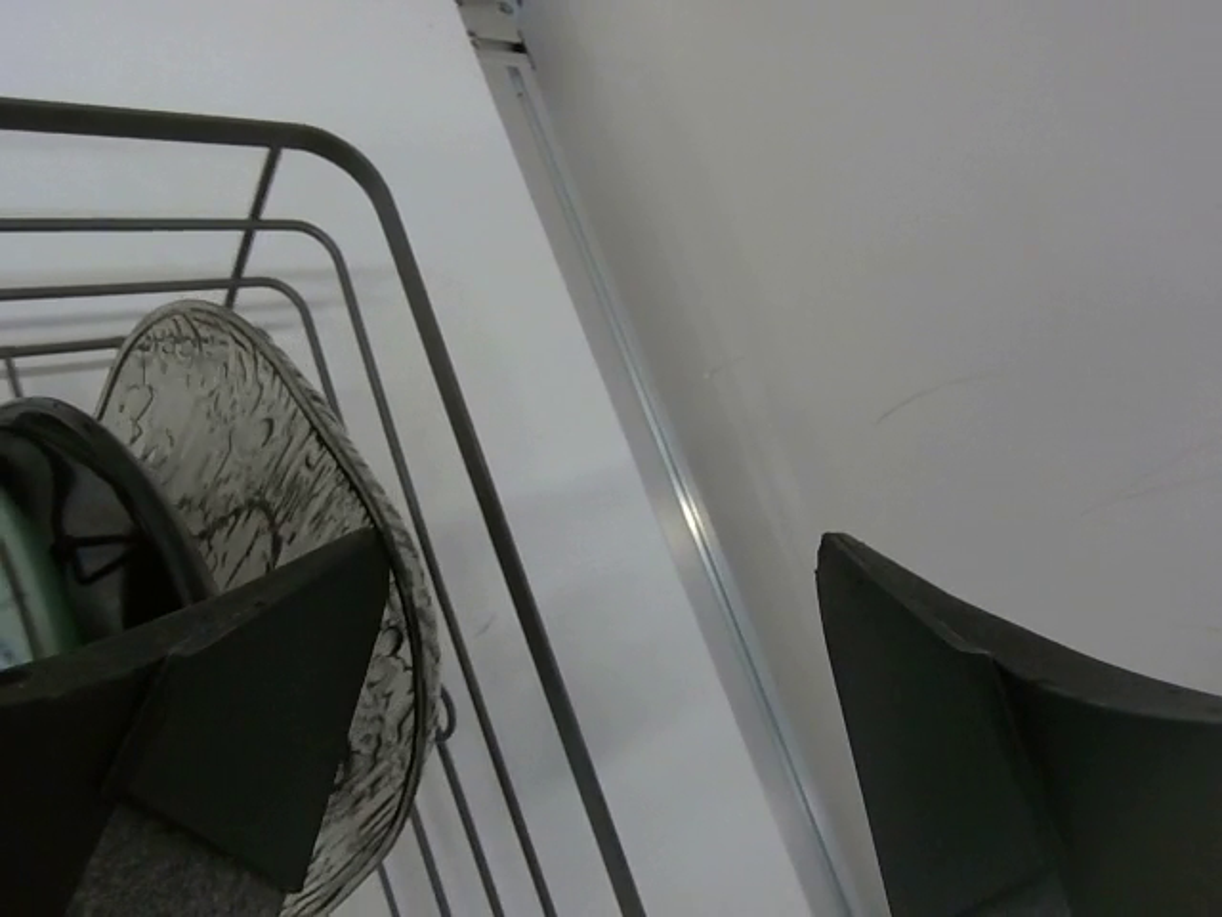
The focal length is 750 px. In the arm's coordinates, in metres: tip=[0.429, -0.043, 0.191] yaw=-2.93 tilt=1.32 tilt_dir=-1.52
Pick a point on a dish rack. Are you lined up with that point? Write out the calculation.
Dish rack: at (44, 119)
Where the gripper would land, going straight down: (366, 654)
Offset right in the image ≈ -0.120 m
Offset up in the image ≈ 0.100 m
Image right, in the arm's axes = (cos(yaw), sin(yaw)) = (cos(-2.93), sin(-2.93)) = (-0.978, -0.210)
Image up, in the arm's axes = (-sin(yaw), cos(yaw)) = (0.210, -0.978)
Move = offset right * image right + offset up * image up = -0.120 * (-0.978, -0.210) + 0.100 * (0.210, -0.978) = (0.138, -0.073) m
Target = tip + move = (0.429, -0.043) + (0.138, -0.073) = (0.567, -0.116) m
Length of the move = sqrt(0.138^2 + (-0.073)^2) = 0.156 m
Lined up (within 0.02 m)? 0.156 >= 0.02, so no
